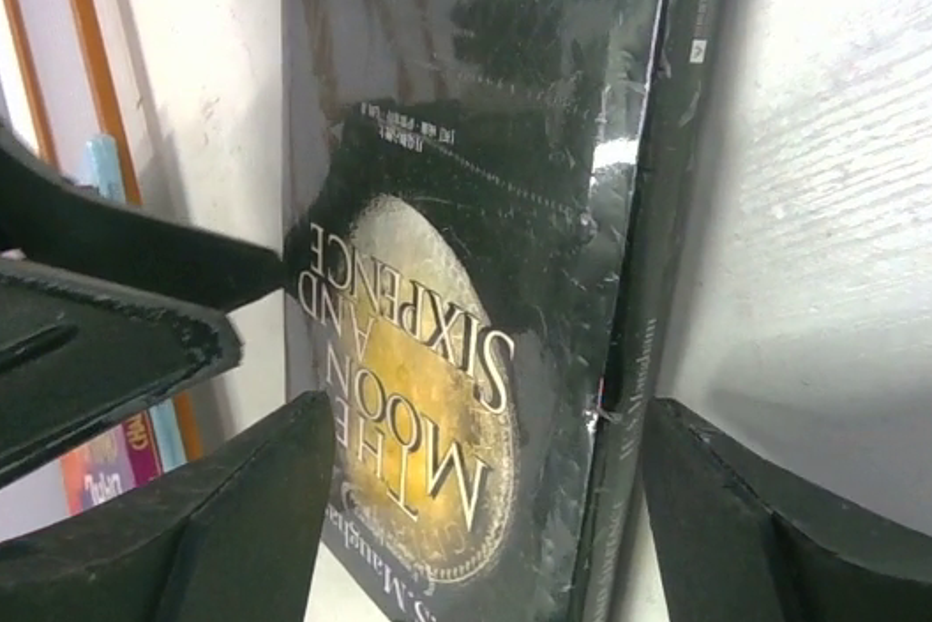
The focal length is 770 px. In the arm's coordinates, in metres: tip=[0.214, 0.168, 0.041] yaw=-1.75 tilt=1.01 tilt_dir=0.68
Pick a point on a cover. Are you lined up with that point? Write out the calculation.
Cover: pixel (498, 16)
Spot straight below the gripper: (558, 386)
Error right in the image ≈ -0.021 m
Error up in the image ≈ 0.075 m
Image right, in the arm's axes = (cos(yaw), sin(yaw)) = (cos(-1.75), sin(-1.75)) = (-0.178, -0.984)
Image up, in the arm's axes = (-sin(yaw), cos(yaw)) = (0.984, -0.178)
Move = error right * image right + error up * image up = -0.021 * (-0.178, -0.984) + 0.075 * (0.984, -0.178) = (0.078, 0.007) m
New position = tip + move = (0.214, 0.168) + (0.078, 0.007) = (0.292, 0.175) m
Distance to move = sqrt(0.078^2 + 0.007^2) = 0.078 m
Lined up (within 0.02 m)? 0.078 >= 0.02, so no
